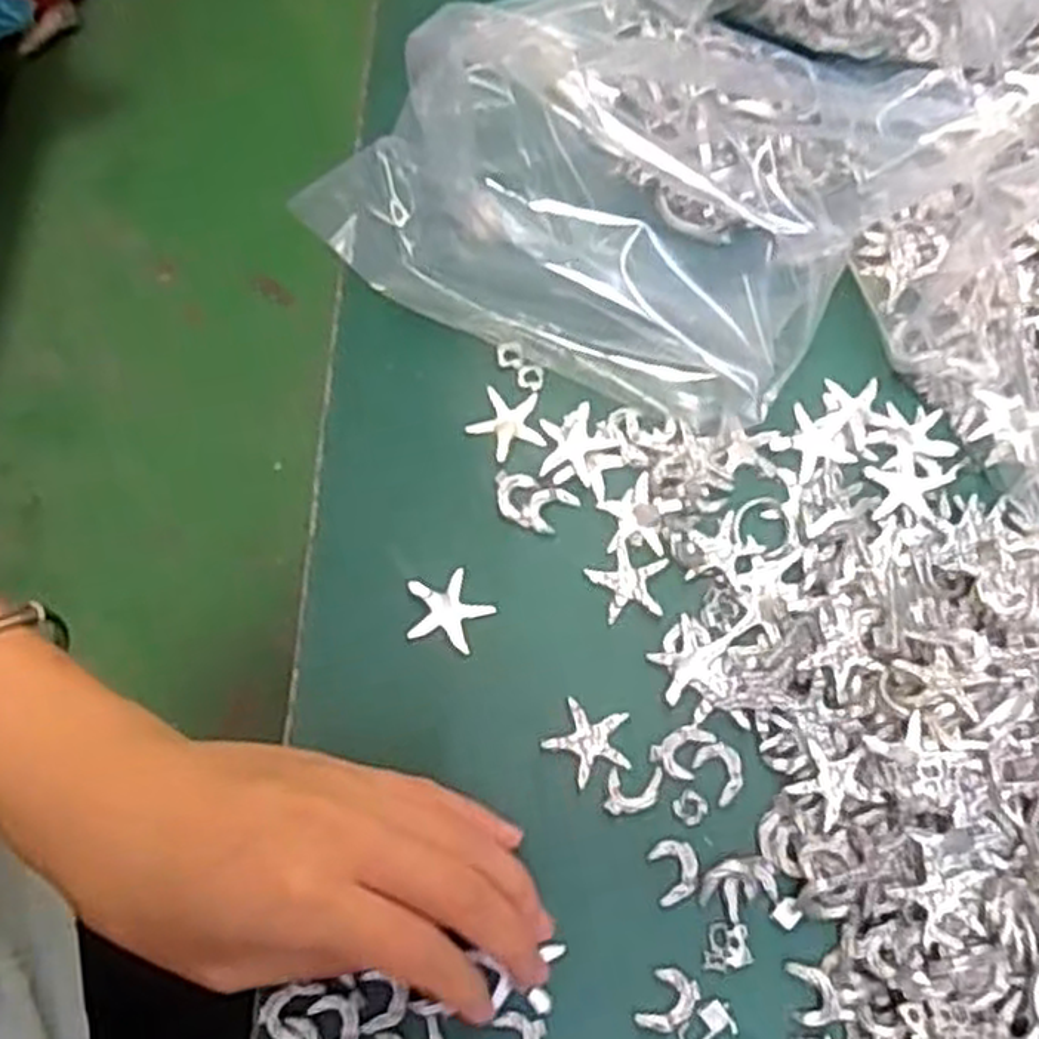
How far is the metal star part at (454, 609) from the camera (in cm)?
35.1
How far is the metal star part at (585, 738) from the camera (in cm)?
33.8
